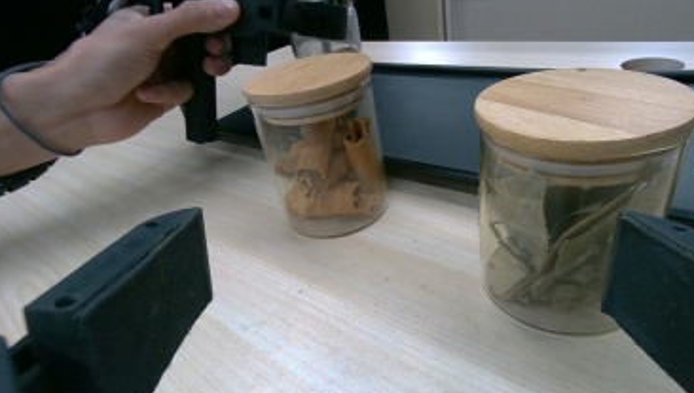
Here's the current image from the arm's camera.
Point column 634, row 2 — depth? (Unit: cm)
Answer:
Measured from the camera, point column 634, row 2 is 138.6 centimeters away.
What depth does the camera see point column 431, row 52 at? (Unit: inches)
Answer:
The camera sees point column 431, row 52 at a depth of 22.5 inches.
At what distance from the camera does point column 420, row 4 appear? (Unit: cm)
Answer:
Along the camera's viewing axis, point column 420, row 4 is 183.5 centimeters out.
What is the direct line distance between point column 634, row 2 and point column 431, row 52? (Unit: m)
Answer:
The distance separating point column 634, row 2 and point column 431, row 52 is roughly 1.296 meters.
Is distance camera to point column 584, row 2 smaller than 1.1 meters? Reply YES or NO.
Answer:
NO
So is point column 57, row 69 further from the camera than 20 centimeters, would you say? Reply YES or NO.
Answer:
YES
